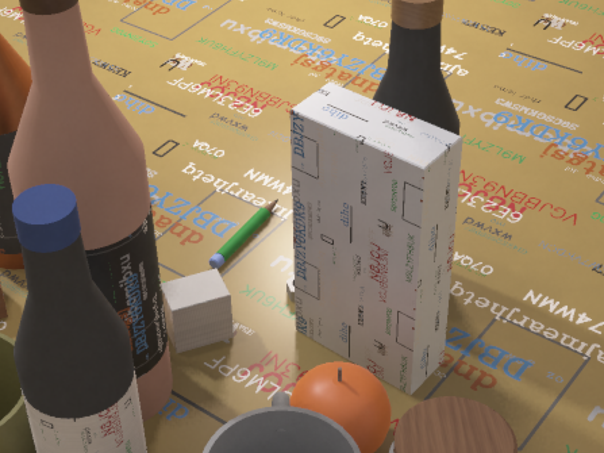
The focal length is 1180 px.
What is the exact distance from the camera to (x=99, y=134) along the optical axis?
0.611 metres

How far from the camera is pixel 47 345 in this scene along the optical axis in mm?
569

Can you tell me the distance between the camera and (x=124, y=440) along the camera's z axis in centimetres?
62.0

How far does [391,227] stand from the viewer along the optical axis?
681 mm

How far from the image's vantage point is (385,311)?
72.5cm

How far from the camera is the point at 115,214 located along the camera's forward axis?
0.631 meters

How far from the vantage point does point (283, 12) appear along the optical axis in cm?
112.4

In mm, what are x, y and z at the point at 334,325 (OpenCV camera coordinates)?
(21, 64, 767)

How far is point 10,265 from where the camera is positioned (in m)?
0.848

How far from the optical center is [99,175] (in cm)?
61.5
